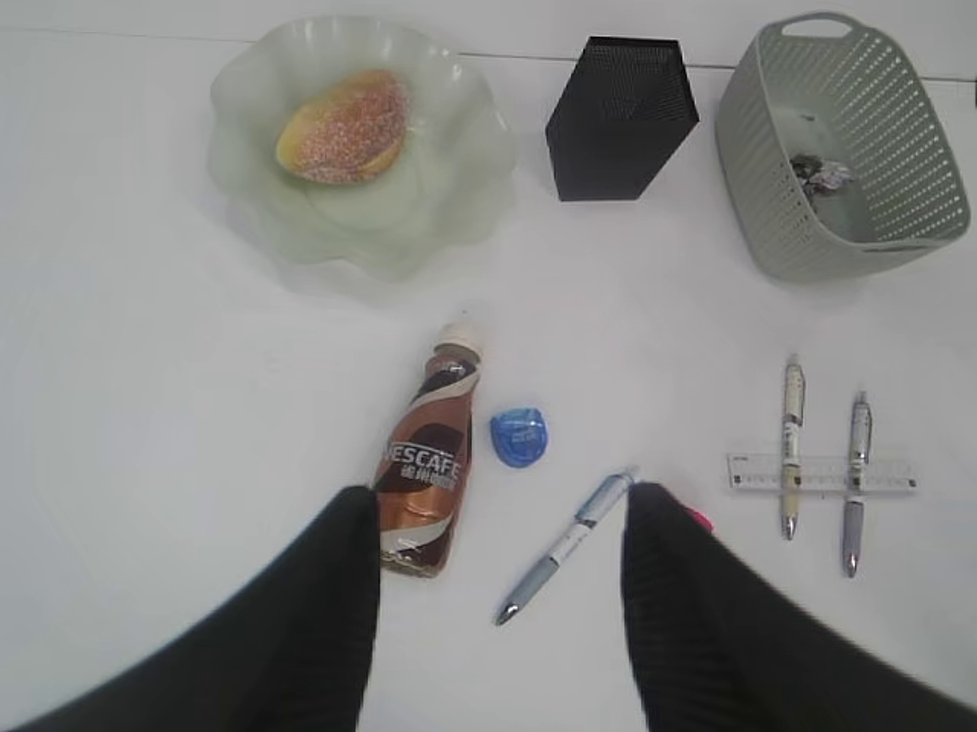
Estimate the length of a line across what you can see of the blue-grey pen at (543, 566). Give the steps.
Real size ≈ 14.5 cm
Endpoints: (495, 621), (632, 467)
Size in the image = √((632 − 495)² + (621 − 467)²) = 206 px
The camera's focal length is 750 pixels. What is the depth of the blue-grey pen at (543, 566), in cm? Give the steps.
Distance from the camera = focal length × real size ÷ size in the image = 750 × 14.5 ÷ 206 = 52.8 cm
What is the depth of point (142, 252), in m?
0.525
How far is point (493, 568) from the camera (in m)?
0.500
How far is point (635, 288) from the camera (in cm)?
60.1
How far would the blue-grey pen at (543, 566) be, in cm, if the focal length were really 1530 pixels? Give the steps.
Distance from the camera = focal length × real size ÷ size in the image = 1530 × 14.5 ÷ 206 = 107.7 cm
